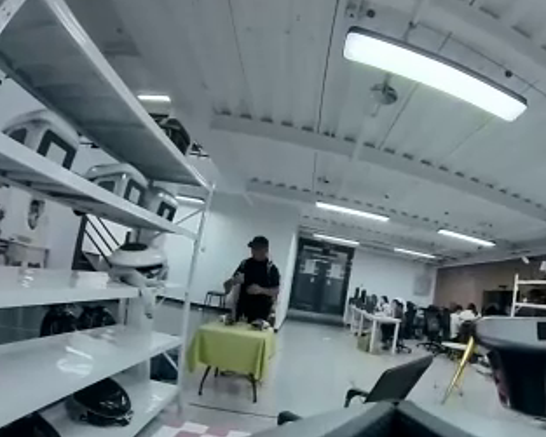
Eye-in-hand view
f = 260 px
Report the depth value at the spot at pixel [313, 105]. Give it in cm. 262.8 centimetres.
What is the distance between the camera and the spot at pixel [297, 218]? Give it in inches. 226.5 inches.
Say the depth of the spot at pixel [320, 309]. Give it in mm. 5217 millimetres.
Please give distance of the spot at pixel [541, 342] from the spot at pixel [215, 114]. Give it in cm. 351.8 centimetres.
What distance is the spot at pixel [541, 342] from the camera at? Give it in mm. 130 millimetres.
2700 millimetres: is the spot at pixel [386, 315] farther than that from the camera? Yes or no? Yes.
